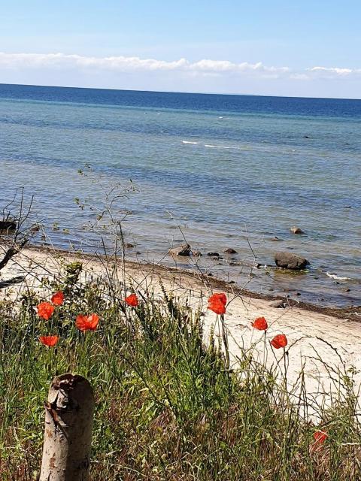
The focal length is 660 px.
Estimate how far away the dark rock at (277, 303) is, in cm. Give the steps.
Edges: (269, 305), (284, 304)
True span ~ 29.5 cm
Span in pixels = sqrt((284 - 269)**2 + (305 - 304)**2) = 15 px
Distance = focal length * true span / span in pixels = 660 * 29.5 / 15 = 1298.0 cm
